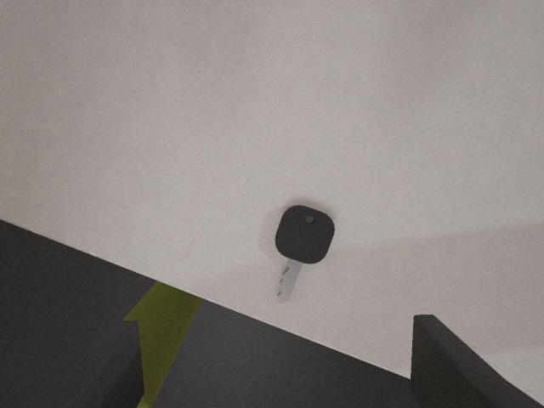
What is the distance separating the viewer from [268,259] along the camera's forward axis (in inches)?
6.91

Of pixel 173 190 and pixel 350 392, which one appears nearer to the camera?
pixel 173 190

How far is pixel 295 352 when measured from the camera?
93.7cm

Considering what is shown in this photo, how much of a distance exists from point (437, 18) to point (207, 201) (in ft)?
0.459

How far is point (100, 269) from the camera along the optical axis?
899 mm

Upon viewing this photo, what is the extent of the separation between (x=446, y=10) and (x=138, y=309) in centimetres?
48.3

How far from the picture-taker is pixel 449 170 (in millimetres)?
169

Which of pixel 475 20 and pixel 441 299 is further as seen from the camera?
pixel 441 299

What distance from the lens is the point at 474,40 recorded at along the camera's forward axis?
160 mm

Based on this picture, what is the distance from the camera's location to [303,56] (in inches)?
6.34

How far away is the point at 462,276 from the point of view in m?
0.178

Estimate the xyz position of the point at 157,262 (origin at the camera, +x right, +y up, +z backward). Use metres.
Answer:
(-0.059, -0.030, -0.175)

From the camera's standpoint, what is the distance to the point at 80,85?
162 mm

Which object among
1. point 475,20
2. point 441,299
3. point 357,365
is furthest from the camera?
point 357,365

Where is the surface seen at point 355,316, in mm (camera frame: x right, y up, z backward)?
(45, -60, -180)

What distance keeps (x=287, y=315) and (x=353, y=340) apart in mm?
38

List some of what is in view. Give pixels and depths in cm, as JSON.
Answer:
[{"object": "key", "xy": [301, 243], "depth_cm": 17.1}]

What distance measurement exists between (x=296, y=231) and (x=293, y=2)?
0.356 ft
